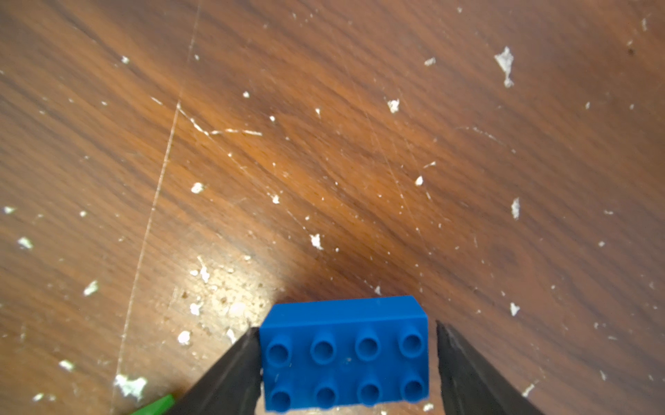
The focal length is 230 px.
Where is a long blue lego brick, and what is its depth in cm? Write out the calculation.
Position in the image: (345, 350)
Endpoints: (262, 359), (427, 348)
Apparent size = sqrt((427 - 262)**2 + (359 - 348)**2) = 165 px
Real size ~ 5.8 cm
Distance = focal length * real size / apparent size = 230 * 5.8 / 165 = 8.1 cm
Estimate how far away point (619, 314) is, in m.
0.111
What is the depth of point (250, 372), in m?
0.081
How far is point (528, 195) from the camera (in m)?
0.107
